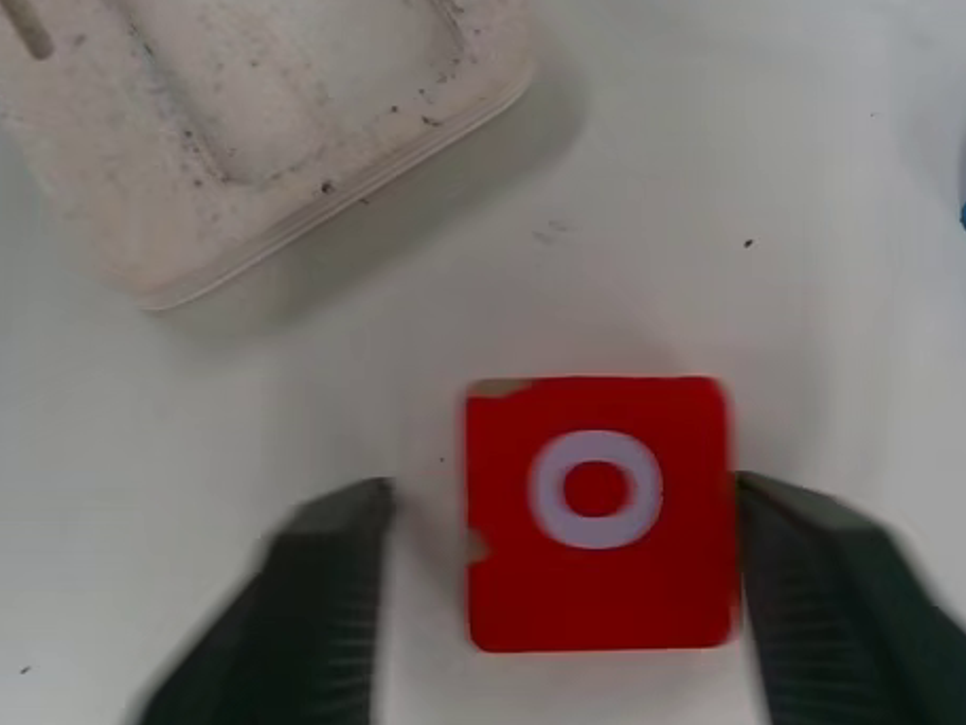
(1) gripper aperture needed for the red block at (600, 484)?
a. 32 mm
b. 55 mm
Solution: a
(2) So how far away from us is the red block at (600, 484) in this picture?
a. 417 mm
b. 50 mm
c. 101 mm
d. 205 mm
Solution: c
